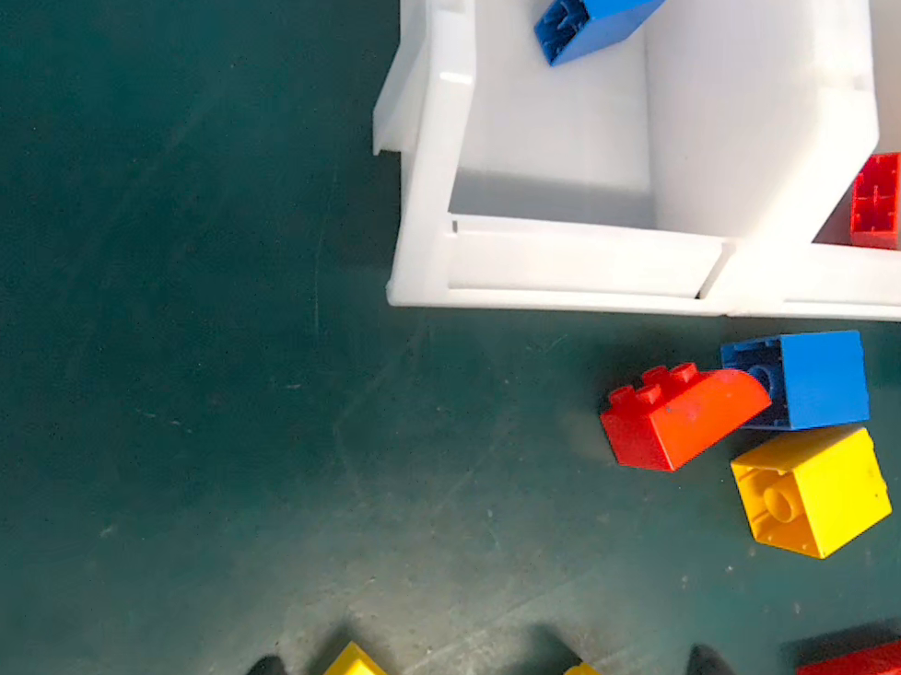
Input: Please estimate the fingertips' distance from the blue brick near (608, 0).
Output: ~18.2 cm
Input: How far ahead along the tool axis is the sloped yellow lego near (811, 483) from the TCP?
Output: ~10.5 cm
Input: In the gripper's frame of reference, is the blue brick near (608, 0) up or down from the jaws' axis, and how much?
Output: 7.9 cm up
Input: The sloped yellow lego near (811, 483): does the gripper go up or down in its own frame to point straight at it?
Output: Down
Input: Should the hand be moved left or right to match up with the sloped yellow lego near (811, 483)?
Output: Right
